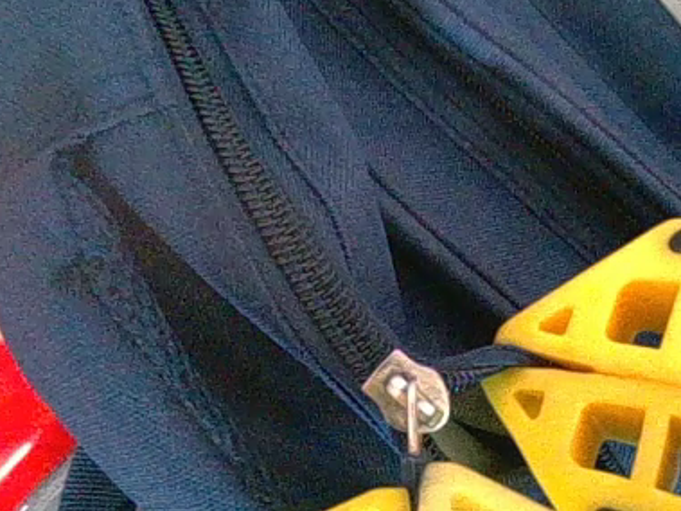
Between point (358, 99) and point (277, 504), the lens is nearest to point (277, 504).
Measured point to point, point (462, 18) and point (460, 35) are 3 mm apart.
Point (460, 35) has a depth from the camera of 138 mm.
From where the picture was taken, point (421, 242) is about 142 mm away.
The camera's distance to point (606, 317) comes out to 109 mm.
The picture puts point (462, 18) at a depth of 138 mm.
